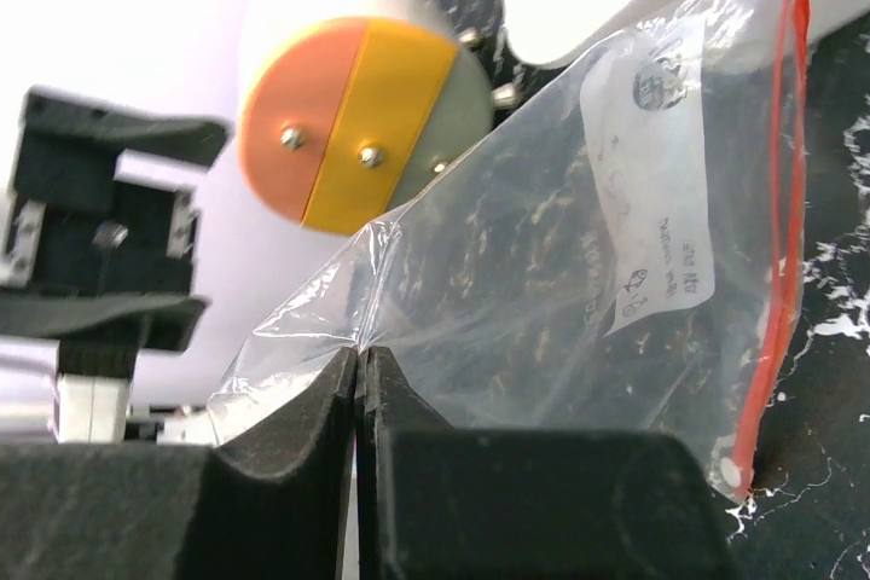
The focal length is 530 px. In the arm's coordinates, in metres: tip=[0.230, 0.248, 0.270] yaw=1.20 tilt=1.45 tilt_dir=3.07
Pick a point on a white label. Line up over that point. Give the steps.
White label: at (641, 97)
Spot straight below the gripper: (852, 403)
Offset right in the image ≈ 0.046 m (measured parallel to the ground, though from here the point appears left of the landing spot)
Offset up in the image ≈ 0.083 m
Image right, in the arm's axes = (cos(yaw), sin(yaw)) = (cos(1.20), sin(1.20)) = (0.362, 0.932)
Image up, in the arm's axes = (-sin(yaw), cos(yaw)) = (-0.932, 0.362)
Move = offset right × image right + offset up × image up = 0.046 × (0.362, 0.932) + 0.083 × (-0.932, 0.362) = (-0.061, 0.073) m
Goal = tip + move = (0.230, 0.248) + (-0.061, 0.073) = (0.169, 0.321) m
Distance to move = √((-0.061)² + 0.073²) = 0.095 m
Lined up to begin with (within 0.02 m)? 0.095 ≥ 0.02, so no
